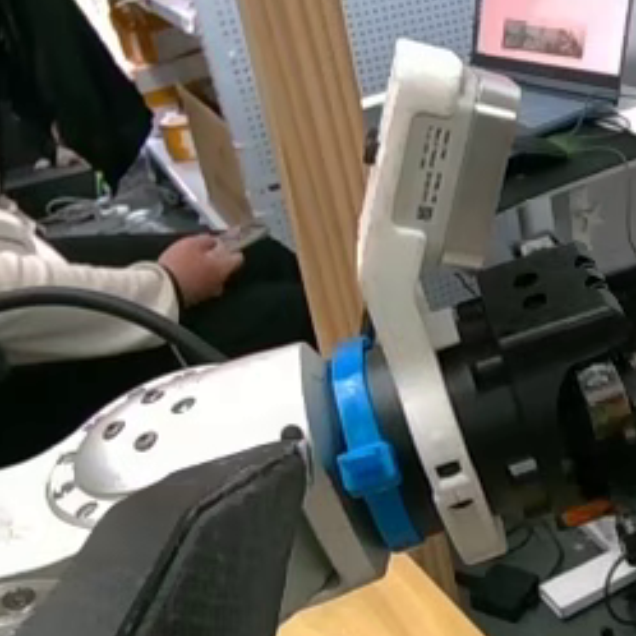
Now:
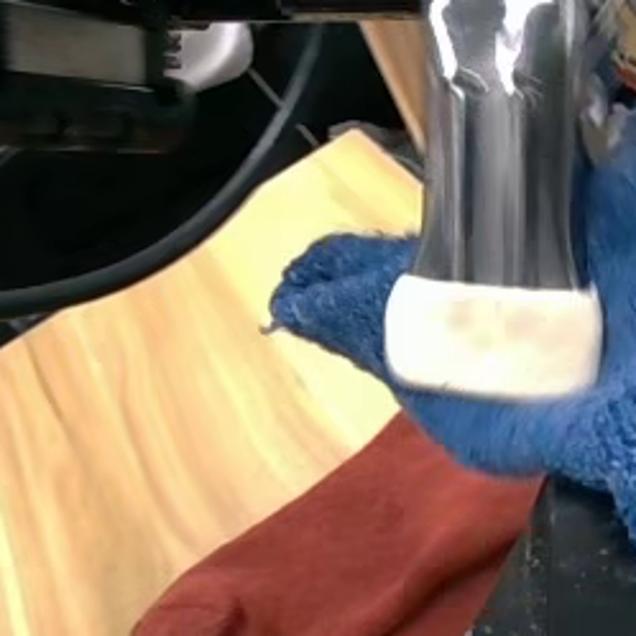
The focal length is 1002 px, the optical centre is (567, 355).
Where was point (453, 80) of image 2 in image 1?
moved
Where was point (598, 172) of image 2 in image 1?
moved
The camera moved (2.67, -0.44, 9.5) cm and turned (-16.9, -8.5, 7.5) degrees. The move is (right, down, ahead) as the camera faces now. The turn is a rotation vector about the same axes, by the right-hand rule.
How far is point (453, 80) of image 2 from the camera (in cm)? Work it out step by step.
Match in image 1: it moved, so can't triangulate
Depth ≈ 7.9 cm
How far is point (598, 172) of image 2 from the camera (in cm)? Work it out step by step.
Match in image 1: it moved, so can't triangulate
Depth ≈ 8.9 cm
